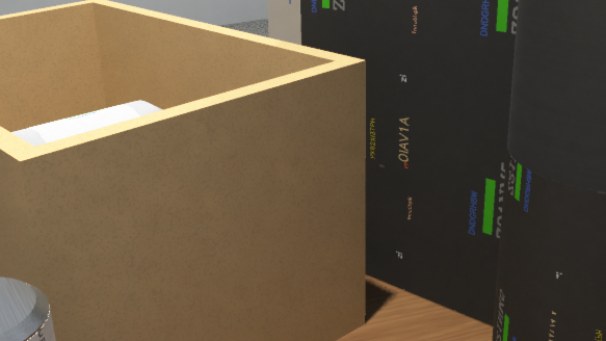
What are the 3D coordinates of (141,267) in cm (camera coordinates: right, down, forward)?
(-7.6, 4.6, 36.6)

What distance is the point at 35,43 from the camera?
59.9 centimetres

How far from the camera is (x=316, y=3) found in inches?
19.90

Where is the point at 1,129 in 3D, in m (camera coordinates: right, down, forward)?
(-0.135, -0.018, 0.345)

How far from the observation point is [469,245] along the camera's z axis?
0.49 meters

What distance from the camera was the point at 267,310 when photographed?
43.3cm

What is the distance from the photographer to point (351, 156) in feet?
1.46

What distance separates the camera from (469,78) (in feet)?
1.47

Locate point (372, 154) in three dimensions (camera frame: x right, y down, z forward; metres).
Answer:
(0.045, -0.010, 0.514)

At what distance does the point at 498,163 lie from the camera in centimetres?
45.4

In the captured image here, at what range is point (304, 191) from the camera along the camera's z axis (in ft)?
1.40

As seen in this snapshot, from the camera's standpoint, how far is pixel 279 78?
40.5 centimetres
